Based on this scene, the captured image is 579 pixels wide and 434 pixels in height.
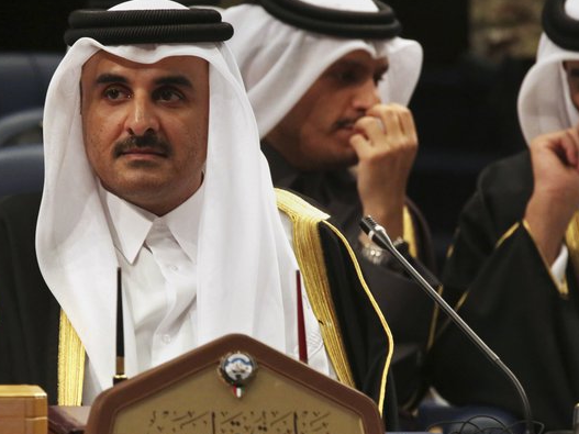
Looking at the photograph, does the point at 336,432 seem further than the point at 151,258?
No

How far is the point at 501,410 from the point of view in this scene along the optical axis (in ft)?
25.8

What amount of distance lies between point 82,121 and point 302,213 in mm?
500

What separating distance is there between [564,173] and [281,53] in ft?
3.46

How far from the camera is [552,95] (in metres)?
9.07

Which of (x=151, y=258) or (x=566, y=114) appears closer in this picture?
(x=151, y=258)

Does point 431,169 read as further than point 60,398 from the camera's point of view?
Yes

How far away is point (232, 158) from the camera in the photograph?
6.50 m

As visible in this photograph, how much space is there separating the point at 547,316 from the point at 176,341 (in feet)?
6.45

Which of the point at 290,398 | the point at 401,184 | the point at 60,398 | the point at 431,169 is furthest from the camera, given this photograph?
the point at 431,169

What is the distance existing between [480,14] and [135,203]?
7.50 metres

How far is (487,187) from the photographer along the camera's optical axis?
8835mm

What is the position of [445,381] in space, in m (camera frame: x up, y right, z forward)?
(-0.38, 0.36, 8.13)

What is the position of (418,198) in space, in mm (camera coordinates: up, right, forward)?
(72, 496, 13593)

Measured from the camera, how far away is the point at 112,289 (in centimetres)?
629

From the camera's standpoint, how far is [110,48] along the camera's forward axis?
645 cm

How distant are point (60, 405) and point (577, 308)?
285 cm

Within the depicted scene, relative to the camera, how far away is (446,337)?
8.12m

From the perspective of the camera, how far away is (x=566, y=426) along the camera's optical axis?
808 cm

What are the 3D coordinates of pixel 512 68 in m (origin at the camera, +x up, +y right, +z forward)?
(0.53, 0.80, 12.62)

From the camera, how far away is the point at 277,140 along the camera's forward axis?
29.8 ft

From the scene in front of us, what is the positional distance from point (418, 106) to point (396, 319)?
603 cm

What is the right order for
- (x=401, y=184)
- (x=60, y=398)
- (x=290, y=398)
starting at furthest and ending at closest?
(x=401, y=184), (x=60, y=398), (x=290, y=398)
